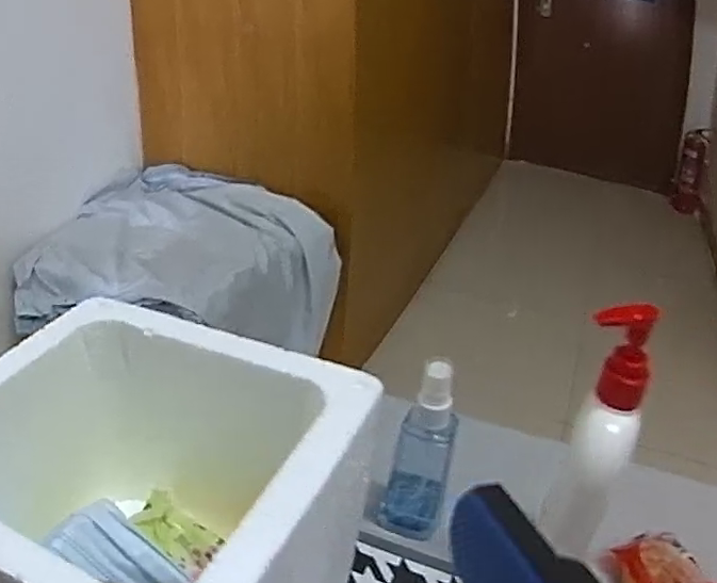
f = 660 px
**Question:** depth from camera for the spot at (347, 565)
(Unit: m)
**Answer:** 0.349

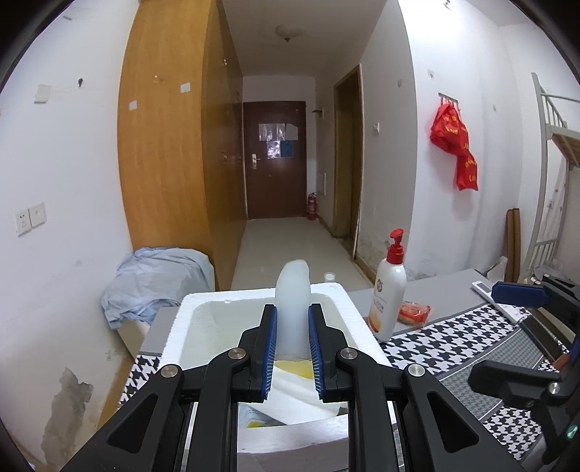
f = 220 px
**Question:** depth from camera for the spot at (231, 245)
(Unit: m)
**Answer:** 2.068

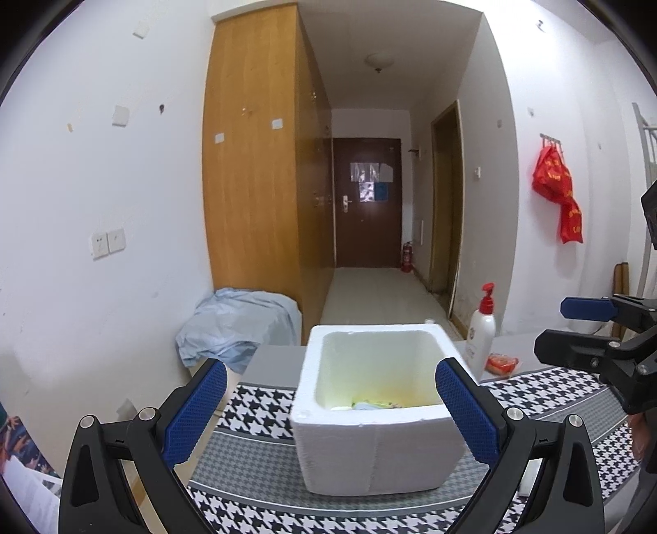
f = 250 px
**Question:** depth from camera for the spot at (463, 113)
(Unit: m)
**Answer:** 1.513

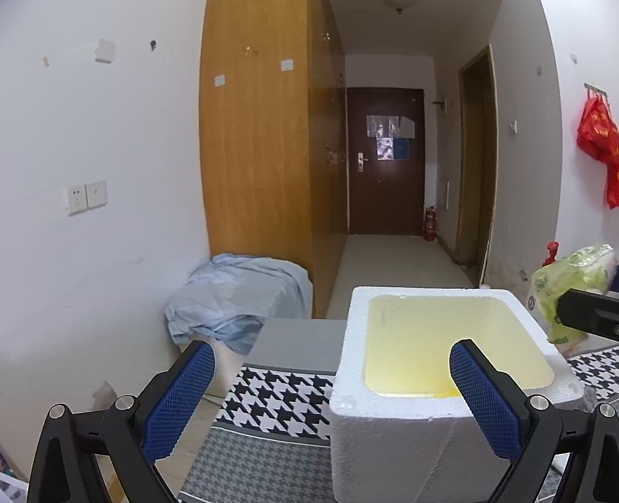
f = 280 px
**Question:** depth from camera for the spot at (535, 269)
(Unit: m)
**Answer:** 1.226

